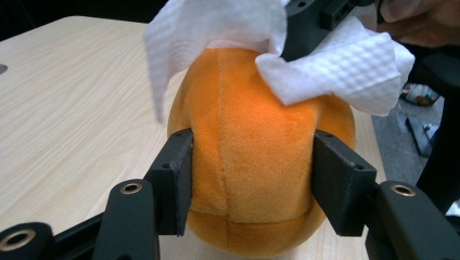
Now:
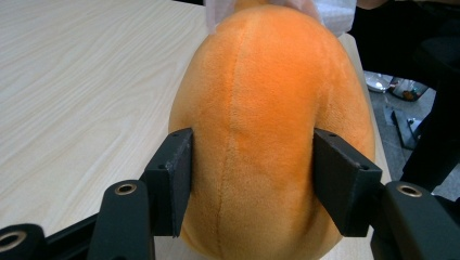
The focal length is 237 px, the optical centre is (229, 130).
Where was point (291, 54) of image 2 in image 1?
[269, 109]
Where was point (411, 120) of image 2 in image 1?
[427, 126]
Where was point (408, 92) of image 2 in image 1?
[422, 98]
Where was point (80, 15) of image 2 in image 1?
[89, 49]
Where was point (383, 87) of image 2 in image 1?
hidden
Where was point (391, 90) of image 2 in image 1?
[403, 96]
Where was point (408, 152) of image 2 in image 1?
[425, 160]
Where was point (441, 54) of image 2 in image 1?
[443, 71]
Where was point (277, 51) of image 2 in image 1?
[255, 107]
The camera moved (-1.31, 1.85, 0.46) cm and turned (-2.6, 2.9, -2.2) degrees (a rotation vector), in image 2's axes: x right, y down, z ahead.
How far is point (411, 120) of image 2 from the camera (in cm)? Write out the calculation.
Match in image 1: (427, 126)
Lens distortion: small
Without the rotation = (427, 126) rotated by (2.6, -2.9, 2.2) degrees = (408, 123)
Shift in x = 408 - 411 = -3 px, too small to triangulate
Estimated depth ~ 134.6 cm
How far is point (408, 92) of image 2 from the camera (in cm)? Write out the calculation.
Match in image 1: (422, 98)
Lens distortion: small
Without the rotation = (422, 98) rotated by (2.6, -2.9, 2.2) degrees = (405, 95)
Shift in x = 405 - 408 = -3 px, too small to triangulate
Estimated depth ~ 150.4 cm
